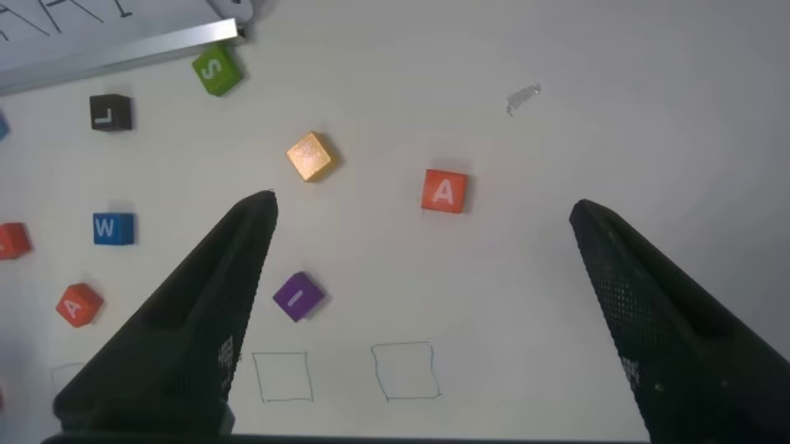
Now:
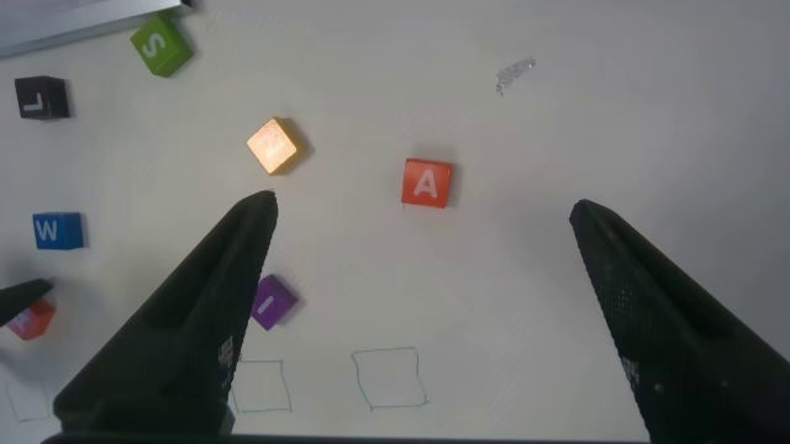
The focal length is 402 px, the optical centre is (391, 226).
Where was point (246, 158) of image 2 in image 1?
[284, 166]
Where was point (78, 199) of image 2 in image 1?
[132, 201]
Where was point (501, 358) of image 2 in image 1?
[509, 353]
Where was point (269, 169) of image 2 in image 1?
[305, 177]
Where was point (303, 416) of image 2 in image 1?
[323, 406]
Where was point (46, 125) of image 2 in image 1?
[111, 136]
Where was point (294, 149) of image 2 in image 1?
[328, 160]
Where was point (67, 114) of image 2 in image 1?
[130, 127]
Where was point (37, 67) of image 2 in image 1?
[109, 86]
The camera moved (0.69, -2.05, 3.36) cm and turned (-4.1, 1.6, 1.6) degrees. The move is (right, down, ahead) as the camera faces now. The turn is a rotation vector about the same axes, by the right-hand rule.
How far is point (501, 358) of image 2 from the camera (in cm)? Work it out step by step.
In image 1: (509, 353)
Lens distortion: small
Corrected for the turn = (509, 353) rotated by (4.1, -1.6, -1.6) degrees = (498, 318)
Parallax in y = 318 - 358 = -40 px
Pixels from centre = 318 - 226 = 92 px
Depth = (focal length × move down - pixels from centre × move ahead) / parallax = (402 × (-2.05) - 92 × 3.36) / (-40) = (-824.1 - 309.12) / (-40) = -1133.22 / (-40) = 28.3 cm
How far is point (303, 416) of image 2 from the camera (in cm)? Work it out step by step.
In image 1: (323, 406)
Lens distortion: small
Corrected for the turn = (323, 406) rotated by (4.1, -1.6, -1.6) degrees = (318, 375)
Parallax in y = 375 - 416 = -41 px
Pixels from centre = 375 - 226 = 149 px
Depth = (focal length × move down - pixels from centre × move ahead) / parallax = (402 × (-2.05) - 149 × 3.36) / (-41) = (-824.1 - 500.64) / (-41) = -1324.74 / (-41) = 32.3 cm
